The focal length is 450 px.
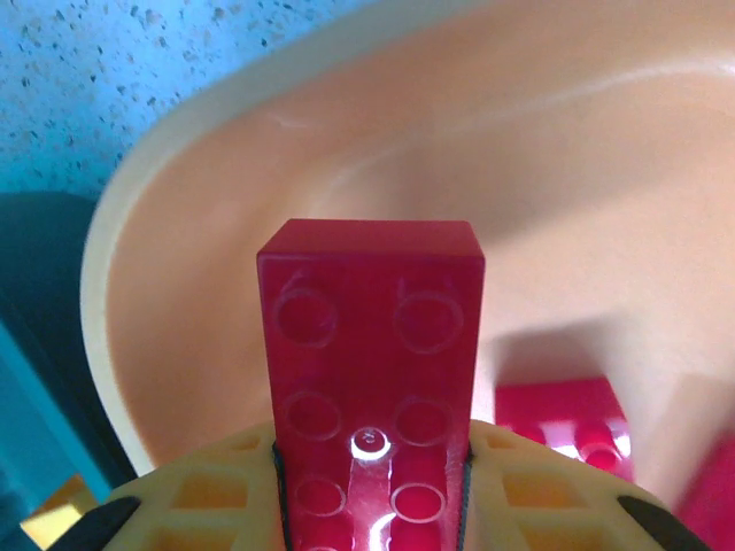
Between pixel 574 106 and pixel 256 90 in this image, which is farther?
pixel 574 106

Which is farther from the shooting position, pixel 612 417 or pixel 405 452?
pixel 612 417

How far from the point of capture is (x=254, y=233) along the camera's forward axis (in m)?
0.11

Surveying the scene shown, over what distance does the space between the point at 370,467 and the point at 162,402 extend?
0.05m

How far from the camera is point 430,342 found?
0.06 metres

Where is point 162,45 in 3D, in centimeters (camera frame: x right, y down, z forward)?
(-5.8, -6.6, 12.5)

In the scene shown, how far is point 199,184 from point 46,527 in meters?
0.15

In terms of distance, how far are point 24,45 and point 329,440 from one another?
5.97 inches

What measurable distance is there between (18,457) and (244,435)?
18.8 cm

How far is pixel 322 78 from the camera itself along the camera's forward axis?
6.3cm

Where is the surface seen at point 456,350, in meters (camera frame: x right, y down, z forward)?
(0.013, 0.010, 0.065)

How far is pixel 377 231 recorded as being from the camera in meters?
0.07

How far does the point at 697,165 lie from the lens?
0.11m

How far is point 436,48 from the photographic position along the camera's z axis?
0.07m

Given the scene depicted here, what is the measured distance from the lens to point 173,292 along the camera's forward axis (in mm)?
90

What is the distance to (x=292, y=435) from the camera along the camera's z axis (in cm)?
7.2

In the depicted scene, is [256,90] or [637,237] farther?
[637,237]
